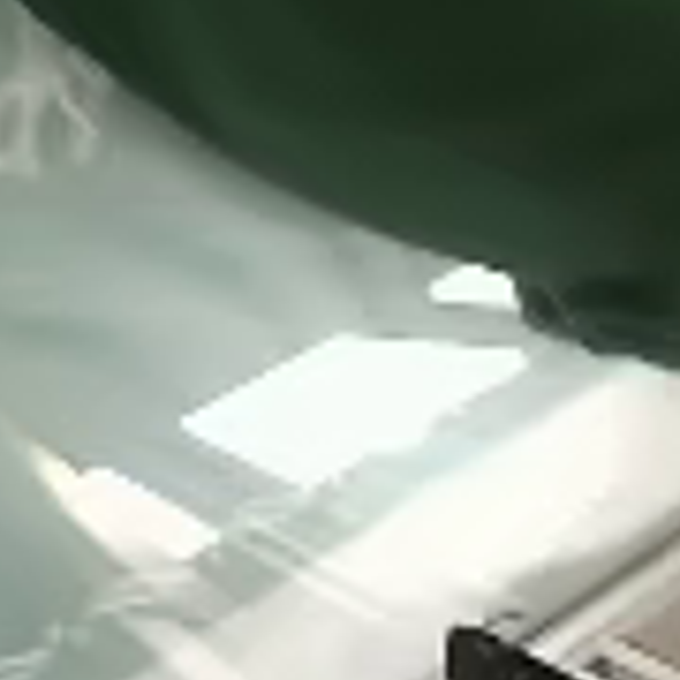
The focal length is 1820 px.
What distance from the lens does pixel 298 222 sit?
1.281ft

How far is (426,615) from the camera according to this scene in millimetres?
439

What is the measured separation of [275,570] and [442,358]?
63mm

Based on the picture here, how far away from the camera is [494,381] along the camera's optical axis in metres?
0.435

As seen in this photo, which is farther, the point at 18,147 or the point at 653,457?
the point at 653,457

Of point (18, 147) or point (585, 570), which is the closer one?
point (18, 147)

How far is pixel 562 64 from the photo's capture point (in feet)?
1.201

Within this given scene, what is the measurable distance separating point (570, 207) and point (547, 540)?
0.340 ft

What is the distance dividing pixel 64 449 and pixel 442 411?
100mm

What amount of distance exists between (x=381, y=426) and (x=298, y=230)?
5.4 centimetres

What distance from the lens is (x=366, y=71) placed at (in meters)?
0.359

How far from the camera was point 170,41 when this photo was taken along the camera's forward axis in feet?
1.146

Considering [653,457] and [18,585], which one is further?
[653,457]

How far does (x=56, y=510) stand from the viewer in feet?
1.208

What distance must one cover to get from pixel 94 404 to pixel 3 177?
0.052m

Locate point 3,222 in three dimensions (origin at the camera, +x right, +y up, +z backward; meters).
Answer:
(-0.065, 0.023, -0.347)

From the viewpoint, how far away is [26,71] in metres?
0.344

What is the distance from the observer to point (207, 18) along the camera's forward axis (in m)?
0.347

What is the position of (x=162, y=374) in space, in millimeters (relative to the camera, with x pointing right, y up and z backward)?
(-37, -7, -377)

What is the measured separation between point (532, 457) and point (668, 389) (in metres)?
0.046

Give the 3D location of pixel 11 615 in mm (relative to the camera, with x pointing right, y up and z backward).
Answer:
(-67, -57, -367)
